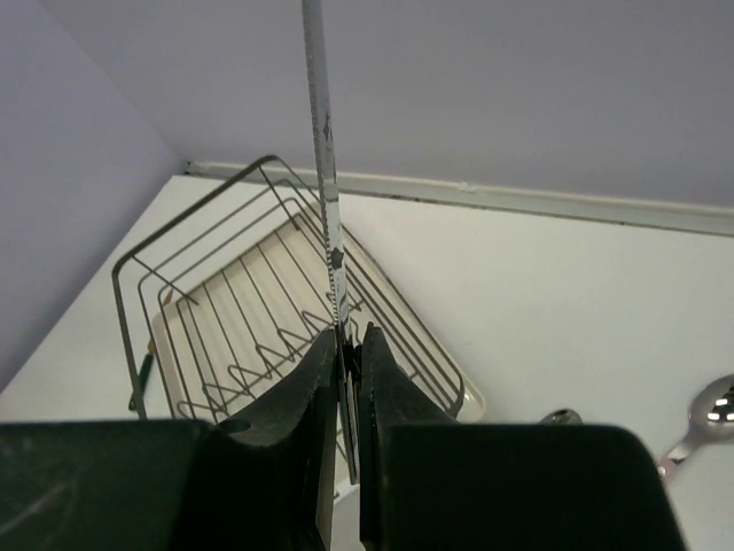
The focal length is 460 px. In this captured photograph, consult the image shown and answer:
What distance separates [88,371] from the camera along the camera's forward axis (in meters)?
0.669

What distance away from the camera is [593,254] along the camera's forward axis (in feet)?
1.594

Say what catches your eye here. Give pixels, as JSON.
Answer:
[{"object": "serrated blade", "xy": [325, 150]}]

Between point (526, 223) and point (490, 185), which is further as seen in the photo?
point (490, 185)

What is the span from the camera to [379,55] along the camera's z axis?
1.626 feet

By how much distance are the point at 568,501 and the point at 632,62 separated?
0.457 m

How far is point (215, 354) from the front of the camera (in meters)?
0.560

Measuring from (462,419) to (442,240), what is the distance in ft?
0.781

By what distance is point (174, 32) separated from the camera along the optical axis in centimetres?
61.3

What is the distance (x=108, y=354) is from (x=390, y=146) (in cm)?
51.7

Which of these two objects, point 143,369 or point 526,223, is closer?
point 526,223

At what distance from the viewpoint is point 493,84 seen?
1.521 ft

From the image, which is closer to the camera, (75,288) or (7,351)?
(7,351)

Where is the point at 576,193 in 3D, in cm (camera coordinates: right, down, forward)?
(24.8, -10.2, 54.0)

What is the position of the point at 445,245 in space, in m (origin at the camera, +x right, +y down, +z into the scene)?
(0.095, -0.042, 0.564)

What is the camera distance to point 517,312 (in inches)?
18.93

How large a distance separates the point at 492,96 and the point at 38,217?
73.3 centimetres

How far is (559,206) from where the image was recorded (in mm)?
544
